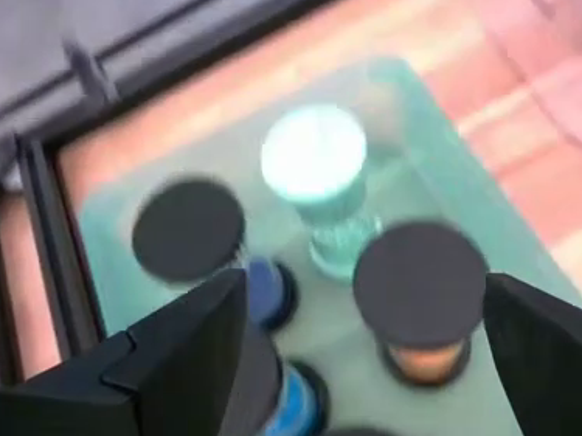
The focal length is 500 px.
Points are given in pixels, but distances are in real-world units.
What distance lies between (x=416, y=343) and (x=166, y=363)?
4.45 inches

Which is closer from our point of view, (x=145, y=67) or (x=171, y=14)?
(x=145, y=67)

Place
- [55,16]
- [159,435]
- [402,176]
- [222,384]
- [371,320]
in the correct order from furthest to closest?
[55,16], [402,176], [371,320], [222,384], [159,435]

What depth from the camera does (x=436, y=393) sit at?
0.810 feet

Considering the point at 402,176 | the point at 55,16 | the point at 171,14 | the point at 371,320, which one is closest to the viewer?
the point at 371,320

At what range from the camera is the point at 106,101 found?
36.5cm

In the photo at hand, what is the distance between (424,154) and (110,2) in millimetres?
1888

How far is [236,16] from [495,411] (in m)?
0.319

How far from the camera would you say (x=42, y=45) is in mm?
1837

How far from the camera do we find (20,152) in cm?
36.4

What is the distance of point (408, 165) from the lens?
0.305 m

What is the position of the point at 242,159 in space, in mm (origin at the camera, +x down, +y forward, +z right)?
(-39, 337, -32)

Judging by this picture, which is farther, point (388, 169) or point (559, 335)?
point (388, 169)

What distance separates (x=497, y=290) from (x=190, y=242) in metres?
0.129

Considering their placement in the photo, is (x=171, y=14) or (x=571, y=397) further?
(x=171, y=14)

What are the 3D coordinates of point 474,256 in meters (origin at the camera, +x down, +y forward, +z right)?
(0.013, 0.169, 0.063)

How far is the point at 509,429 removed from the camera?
9.13 inches

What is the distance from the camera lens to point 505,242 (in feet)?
0.885

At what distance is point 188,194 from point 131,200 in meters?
0.077

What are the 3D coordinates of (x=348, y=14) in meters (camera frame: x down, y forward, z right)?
(-0.154, 0.373, 0.044)

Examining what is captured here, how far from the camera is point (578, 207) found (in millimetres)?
267

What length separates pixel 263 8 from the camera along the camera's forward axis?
37.8 cm

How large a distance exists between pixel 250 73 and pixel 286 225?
5.15 inches
